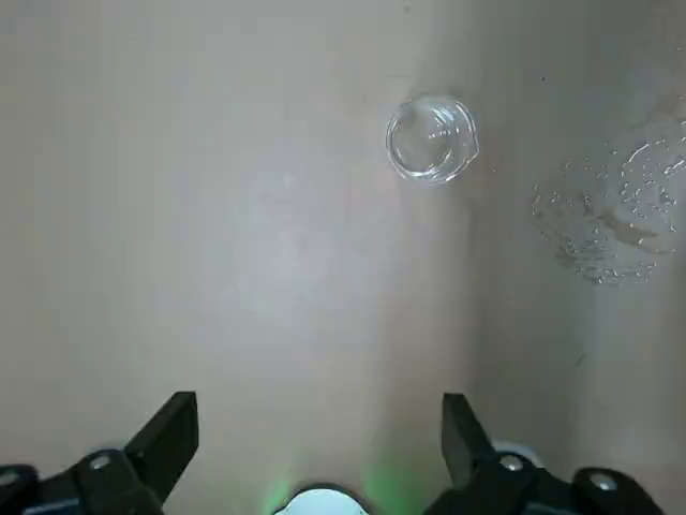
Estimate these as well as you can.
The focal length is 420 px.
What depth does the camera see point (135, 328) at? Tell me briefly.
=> 0.651 meters or so.
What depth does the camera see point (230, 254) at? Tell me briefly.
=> 0.605 meters or so.
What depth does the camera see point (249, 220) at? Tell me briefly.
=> 0.589 meters or so.
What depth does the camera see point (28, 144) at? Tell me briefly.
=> 0.582 meters or so.
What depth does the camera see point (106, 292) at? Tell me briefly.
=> 0.637 meters or so.
